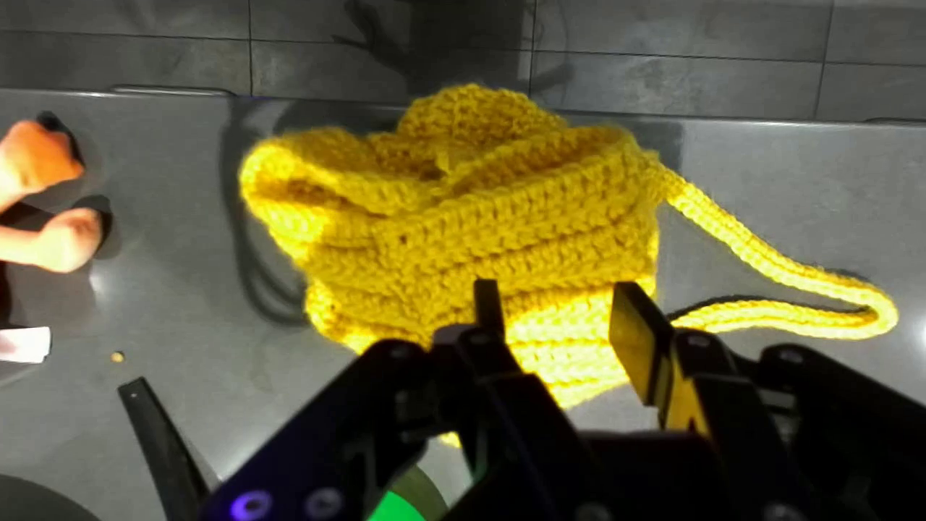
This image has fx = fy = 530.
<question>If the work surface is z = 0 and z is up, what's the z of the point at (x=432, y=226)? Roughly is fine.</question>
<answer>~86 mm</answer>
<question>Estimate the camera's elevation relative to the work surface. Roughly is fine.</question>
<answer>~269 mm</answer>
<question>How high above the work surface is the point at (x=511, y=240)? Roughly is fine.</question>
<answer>~87 mm</answer>
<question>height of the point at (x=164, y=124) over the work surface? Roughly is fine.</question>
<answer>~0 mm</answer>
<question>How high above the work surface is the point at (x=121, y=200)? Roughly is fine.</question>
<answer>~0 mm</answer>
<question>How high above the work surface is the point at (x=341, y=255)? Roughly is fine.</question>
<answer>~77 mm</answer>
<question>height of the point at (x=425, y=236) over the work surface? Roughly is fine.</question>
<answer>~86 mm</answer>
